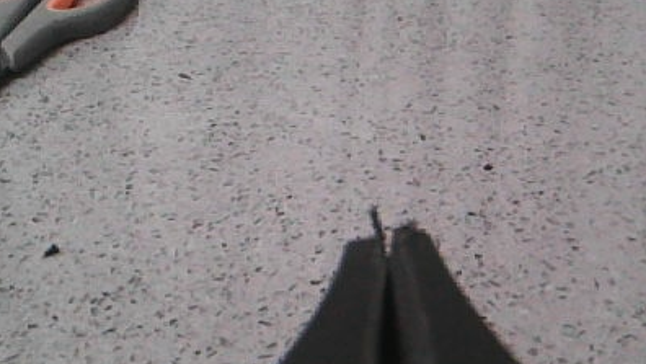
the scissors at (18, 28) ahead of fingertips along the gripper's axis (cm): 21.6
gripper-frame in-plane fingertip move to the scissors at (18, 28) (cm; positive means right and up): (-14.9, -2.5)
